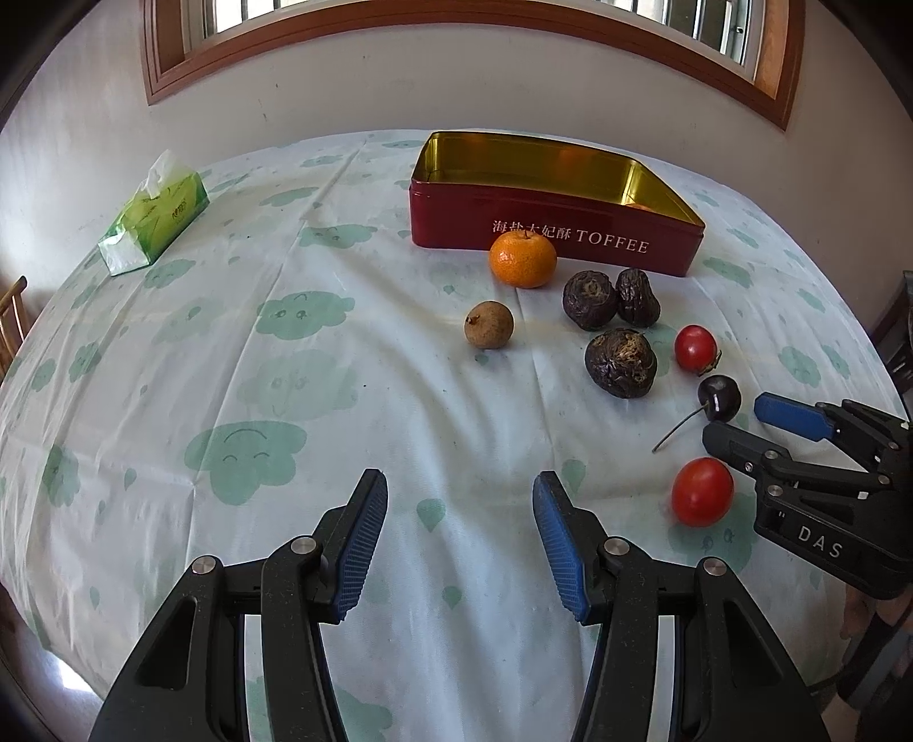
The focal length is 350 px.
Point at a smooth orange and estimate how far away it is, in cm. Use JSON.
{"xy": [521, 256], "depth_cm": 19.5}
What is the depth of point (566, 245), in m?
0.236
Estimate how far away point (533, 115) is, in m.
0.529
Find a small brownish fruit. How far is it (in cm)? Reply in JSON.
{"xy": [619, 359], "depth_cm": 15.8}
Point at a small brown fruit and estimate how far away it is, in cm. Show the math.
Position in the image: (489, 323)
Edge pixels: (464, 325), (513, 325)
Apparent size = 513 - 464 = 49 px
Real size ~ 2.5 cm
Depth = focal length * real size / apparent size = 350 * 2.5 / 49 = 17.9 cm
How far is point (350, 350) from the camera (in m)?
0.183
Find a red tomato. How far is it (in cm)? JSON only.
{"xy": [702, 488], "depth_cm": 11.6}
